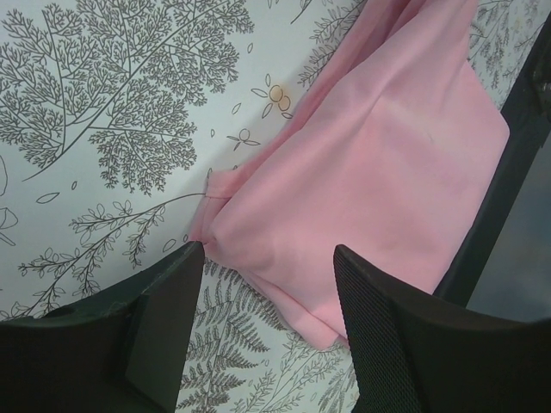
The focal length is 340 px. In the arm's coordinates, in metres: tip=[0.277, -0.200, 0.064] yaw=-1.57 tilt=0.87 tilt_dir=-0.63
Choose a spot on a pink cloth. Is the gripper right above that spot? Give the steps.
Pink cloth: pixel (380, 168)
Where the gripper would land: (252, 243)
Gap right in the image ≈ 0.088 m
Gap up in the image ≈ 0.031 m
Image right, in the arm's axes = (cos(yaw), sin(yaw)) = (cos(-1.57), sin(-1.57)) = (0.001, -1.000)
Image up, in the arm's axes = (-sin(yaw), cos(yaw)) = (1.000, 0.001)
Move = gap right × image right + gap up × image up = 0.088 × (0.001, -1.000) + 0.031 × (1.000, 0.001) = (0.031, -0.088) m
Goal = tip + move = (0.277, -0.200) + (0.031, -0.088) = (0.308, -0.288) m
Length of the move = √(0.031² + (-0.088)²) = 0.093 m
Lined up (within 0.02 m)? 0.093 ≥ 0.02, so no
